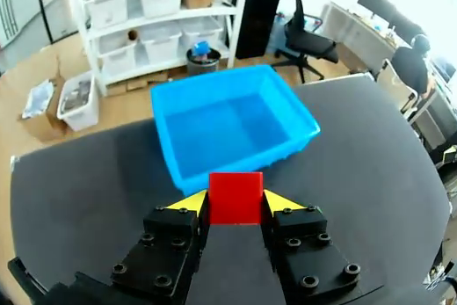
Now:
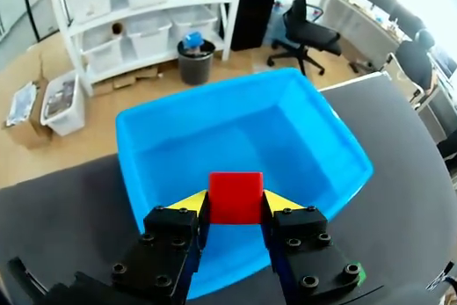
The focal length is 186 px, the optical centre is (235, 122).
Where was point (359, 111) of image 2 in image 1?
[332, 101]
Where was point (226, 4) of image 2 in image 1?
[231, 16]
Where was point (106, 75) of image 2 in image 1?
[120, 77]
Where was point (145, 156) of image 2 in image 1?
[165, 119]
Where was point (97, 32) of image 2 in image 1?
[114, 38]
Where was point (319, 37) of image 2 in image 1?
[316, 45]
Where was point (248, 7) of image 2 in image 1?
[251, 18]
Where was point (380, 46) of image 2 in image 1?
[379, 53]
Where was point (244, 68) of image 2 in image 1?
hidden
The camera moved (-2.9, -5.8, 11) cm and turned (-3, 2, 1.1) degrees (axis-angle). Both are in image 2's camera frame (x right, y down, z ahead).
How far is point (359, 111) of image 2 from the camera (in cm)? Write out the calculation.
Match in image 1: (332, 101)
Lens distortion: too large to triangulate
Estimated depth ≈ 33.2 cm
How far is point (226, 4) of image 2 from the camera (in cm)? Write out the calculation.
Match in image 1: (231, 16)
Lens distortion: too large to triangulate
Estimated depth ≈ 120.3 cm
